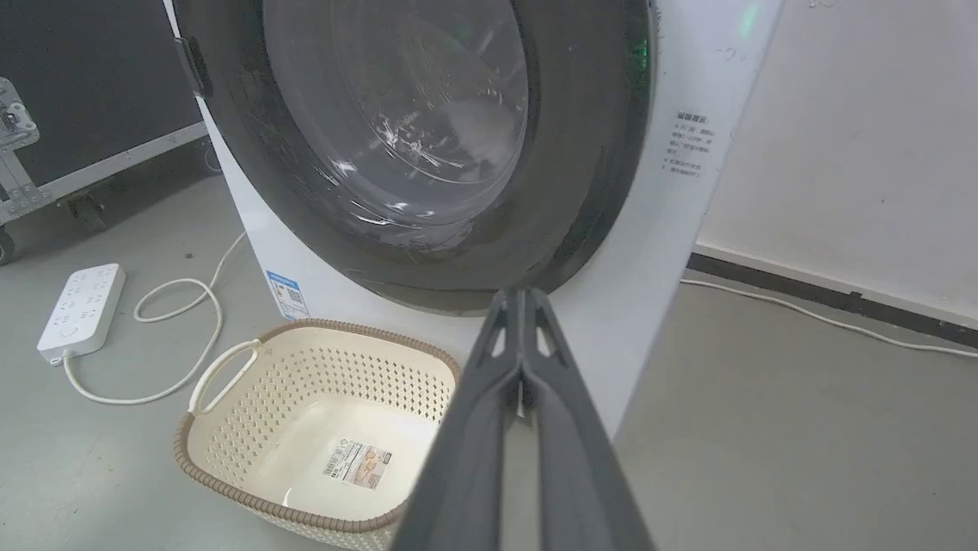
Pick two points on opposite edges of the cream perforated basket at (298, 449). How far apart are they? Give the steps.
Actual span ≈ 25.5 cm
Edges: (269, 520), (351, 325)
Span in the image = √((351 - 269)² + (520 - 325)²) = 212 px
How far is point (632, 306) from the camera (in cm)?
41.9
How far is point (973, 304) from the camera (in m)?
0.74
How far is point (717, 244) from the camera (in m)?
0.90
